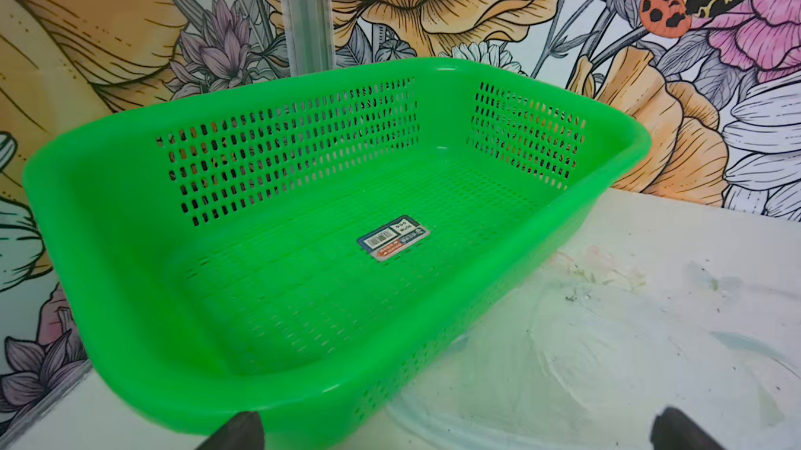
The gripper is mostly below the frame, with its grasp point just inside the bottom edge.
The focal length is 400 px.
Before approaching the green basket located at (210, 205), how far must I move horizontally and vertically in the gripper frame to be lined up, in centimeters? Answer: left 19.0, then down 5.0
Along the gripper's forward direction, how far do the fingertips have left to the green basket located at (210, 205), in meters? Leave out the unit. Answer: 0.221
